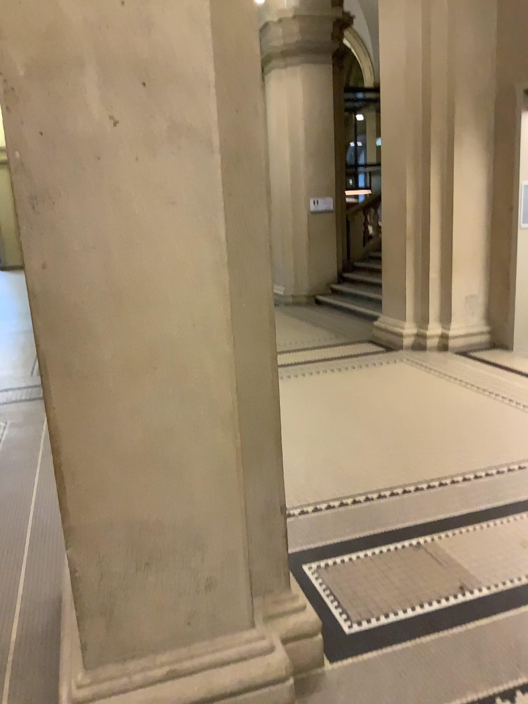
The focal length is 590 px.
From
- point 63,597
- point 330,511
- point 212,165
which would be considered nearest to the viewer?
point 212,165

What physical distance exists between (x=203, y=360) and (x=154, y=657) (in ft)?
3.10

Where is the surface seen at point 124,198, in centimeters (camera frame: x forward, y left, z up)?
(154, 37, 39)

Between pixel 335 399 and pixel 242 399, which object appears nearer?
pixel 242 399

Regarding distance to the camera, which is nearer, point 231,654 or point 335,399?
point 231,654

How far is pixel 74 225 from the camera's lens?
4.99ft

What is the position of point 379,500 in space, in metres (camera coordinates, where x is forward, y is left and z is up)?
(3.27, -0.65, -0.87)

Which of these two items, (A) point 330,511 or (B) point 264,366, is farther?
(A) point 330,511

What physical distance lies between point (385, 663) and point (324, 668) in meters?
0.22

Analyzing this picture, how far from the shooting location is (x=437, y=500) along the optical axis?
3.26 metres

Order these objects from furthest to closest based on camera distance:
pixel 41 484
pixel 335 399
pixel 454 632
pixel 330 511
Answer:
pixel 335 399, pixel 41 484, pixel 330 511, pixel 454 632

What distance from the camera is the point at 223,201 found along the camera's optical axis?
1.74 meters

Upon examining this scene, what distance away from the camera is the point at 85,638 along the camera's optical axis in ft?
5.70

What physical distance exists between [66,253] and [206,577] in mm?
1072

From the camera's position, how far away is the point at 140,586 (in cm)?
177

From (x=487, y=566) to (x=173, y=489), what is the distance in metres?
1.64

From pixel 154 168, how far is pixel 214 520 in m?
1.05

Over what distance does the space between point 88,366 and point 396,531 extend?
6.45 feet

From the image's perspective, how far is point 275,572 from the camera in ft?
6.88

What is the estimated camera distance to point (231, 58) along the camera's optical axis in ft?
5.59

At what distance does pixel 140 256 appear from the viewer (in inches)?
62.4

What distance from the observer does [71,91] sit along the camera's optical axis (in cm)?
146

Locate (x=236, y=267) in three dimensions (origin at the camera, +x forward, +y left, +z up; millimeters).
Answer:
(1835, 82, 243)
